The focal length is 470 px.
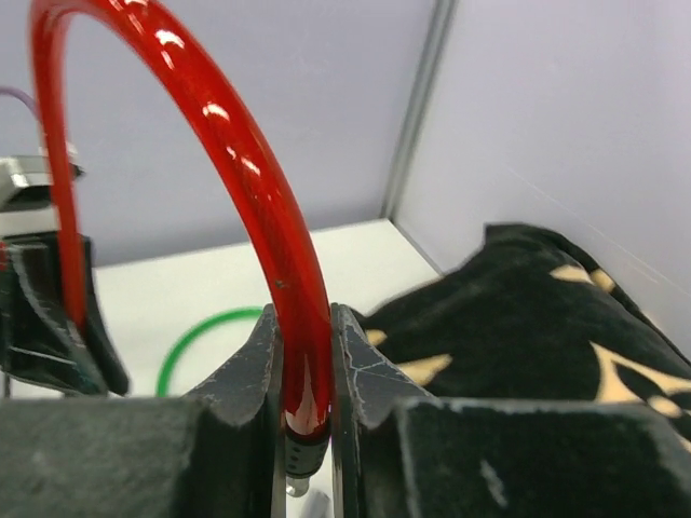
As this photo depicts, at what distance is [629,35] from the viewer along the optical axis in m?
0.57

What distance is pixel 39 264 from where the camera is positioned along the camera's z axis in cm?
30.1

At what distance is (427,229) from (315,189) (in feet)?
0.77

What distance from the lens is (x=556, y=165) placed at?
68.0 cm

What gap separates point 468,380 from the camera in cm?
50.3

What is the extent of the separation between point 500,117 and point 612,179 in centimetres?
20.1

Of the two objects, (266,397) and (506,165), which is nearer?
(266,397)

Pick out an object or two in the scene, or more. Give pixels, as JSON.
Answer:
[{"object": "red cable", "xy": [259, 205]}]

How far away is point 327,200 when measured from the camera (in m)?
0.94

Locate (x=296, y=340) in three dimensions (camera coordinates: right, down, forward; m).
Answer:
(-0.012, 0.020, 0.113)

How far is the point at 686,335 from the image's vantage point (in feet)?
1.88

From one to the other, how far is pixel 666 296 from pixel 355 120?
21.41 inches

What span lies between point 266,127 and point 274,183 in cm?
71.7

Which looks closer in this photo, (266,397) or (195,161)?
(266,397)

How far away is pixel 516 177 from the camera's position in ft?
2.43

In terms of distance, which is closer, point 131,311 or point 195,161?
point 131,311

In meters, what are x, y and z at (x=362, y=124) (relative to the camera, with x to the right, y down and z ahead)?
(0.030, -0.247, 0.863)

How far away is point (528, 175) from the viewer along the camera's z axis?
2.365 ft
